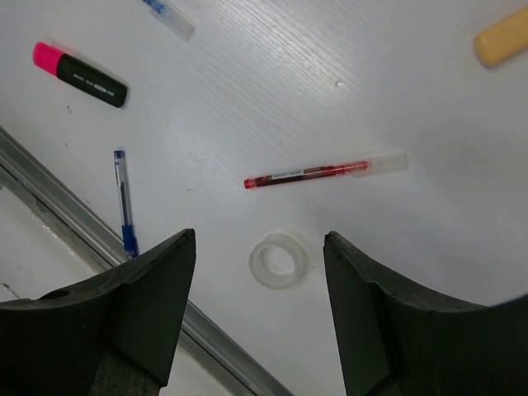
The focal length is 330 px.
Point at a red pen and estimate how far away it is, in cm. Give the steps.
Position in the image: (391, 162)
Edges: (244, 184), (406, 160)
Apparent size = √((406 − 244)² + (184 − 160)²) = 164 px
Actual size ≈ 14.3 cm
Distance from the camera = focal length × actual size ÷ apparent size = 330 × 14.3 ÷ 164 = 28.8 cm
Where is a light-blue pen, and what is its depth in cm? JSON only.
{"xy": [127, 228], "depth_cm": 36.3}
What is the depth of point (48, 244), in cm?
40.7
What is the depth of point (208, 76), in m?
0.296
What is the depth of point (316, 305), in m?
0.322
